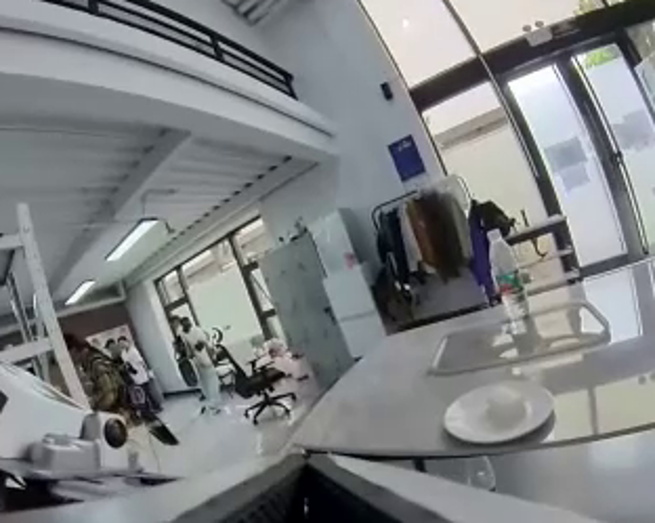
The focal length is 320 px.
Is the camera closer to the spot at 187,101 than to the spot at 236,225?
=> yes
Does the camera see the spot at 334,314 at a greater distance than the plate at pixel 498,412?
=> yes
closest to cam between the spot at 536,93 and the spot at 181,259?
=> the spot at 536,93
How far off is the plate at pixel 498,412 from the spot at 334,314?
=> 11 feet
